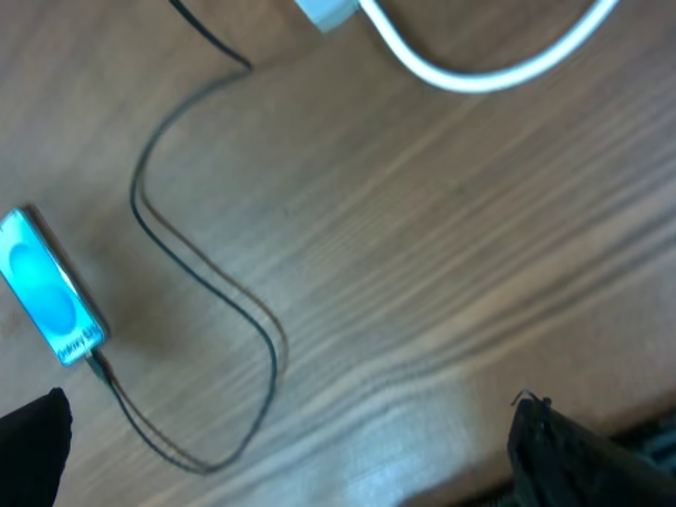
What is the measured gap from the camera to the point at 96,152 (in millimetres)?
361

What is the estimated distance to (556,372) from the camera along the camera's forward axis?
1.033 ft

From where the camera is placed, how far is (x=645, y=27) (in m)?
0.264

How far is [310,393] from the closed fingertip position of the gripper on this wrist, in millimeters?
278

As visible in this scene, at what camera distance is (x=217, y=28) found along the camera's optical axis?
12.43 inches

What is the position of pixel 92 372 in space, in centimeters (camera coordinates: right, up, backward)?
(-23.5, -11.4, -41.3)

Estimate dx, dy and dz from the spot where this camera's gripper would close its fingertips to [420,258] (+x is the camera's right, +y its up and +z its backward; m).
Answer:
(0.065, 0.031, -0.224)

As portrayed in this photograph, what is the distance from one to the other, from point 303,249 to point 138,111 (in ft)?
0.558

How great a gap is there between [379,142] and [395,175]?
24mm

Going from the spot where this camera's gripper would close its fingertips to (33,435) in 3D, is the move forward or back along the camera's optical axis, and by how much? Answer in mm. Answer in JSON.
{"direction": "back", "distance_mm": 19}

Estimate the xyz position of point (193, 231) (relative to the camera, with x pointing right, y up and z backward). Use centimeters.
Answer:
(-11.6, 1.7, -35.5)

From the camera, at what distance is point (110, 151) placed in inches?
14.07

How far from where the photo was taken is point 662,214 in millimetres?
282

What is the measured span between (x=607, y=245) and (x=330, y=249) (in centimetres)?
17.3

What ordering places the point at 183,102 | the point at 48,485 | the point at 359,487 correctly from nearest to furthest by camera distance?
1. the point at 48,485
2. the point at 183,102
3. the point at 359,487

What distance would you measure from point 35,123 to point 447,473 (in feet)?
1.447

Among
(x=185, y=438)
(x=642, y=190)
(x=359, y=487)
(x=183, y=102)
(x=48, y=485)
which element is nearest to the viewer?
(x=48, y=485)

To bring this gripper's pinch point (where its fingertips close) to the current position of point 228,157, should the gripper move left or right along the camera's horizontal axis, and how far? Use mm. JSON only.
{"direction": "left", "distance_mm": 72}

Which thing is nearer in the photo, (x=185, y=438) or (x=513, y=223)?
(x=513, y=223)

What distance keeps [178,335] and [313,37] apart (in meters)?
0.258

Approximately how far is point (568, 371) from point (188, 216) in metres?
0.291

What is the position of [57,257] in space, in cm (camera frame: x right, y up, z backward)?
(-25.8, -0.3, -39.3)

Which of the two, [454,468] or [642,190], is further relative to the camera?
[454,468]

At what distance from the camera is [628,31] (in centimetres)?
26.6

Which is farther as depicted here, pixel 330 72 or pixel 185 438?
pixel 185 438

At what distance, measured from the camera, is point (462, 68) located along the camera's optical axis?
28.7 cm

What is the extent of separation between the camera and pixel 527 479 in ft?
0.306
